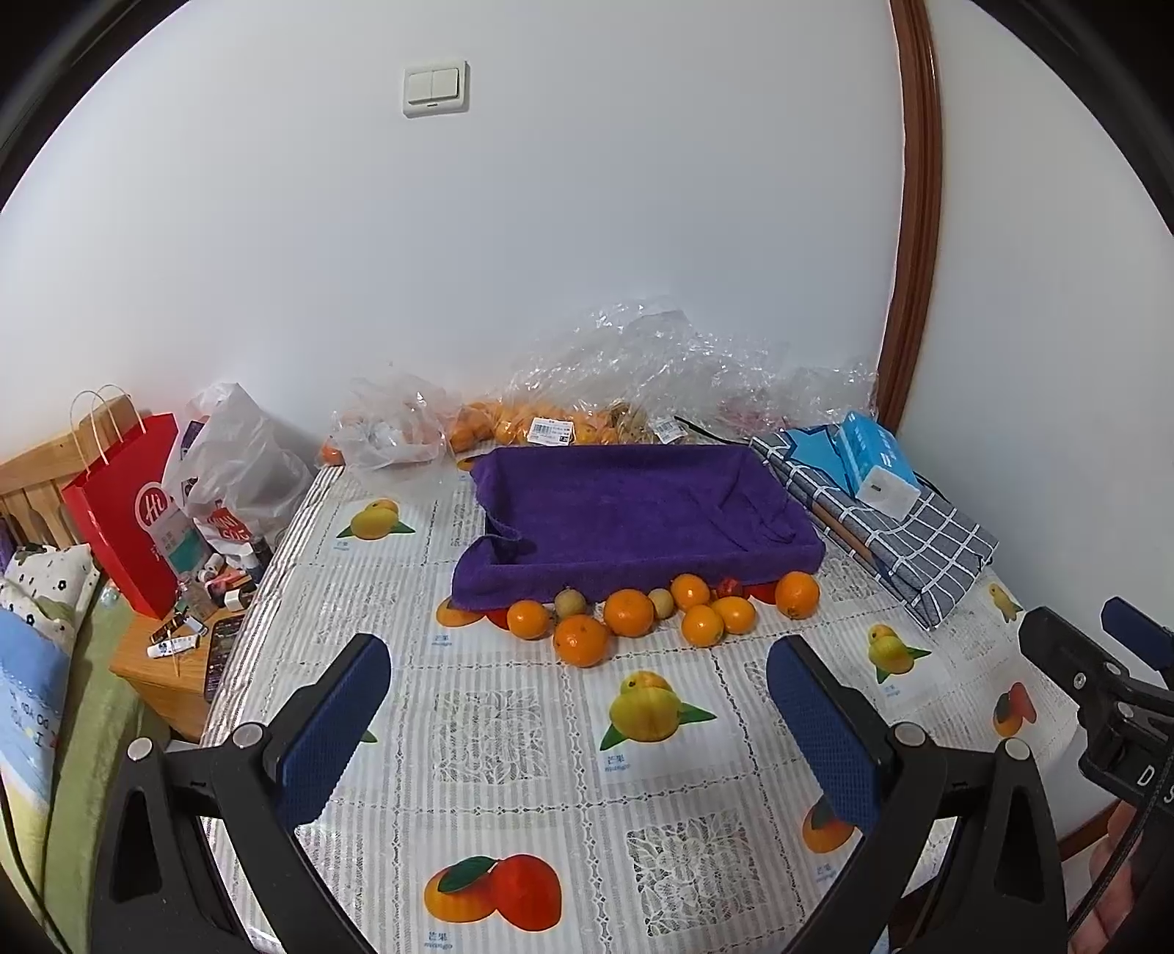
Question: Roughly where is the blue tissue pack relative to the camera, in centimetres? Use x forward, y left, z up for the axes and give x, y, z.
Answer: (45.8, -36.1, 4.4)

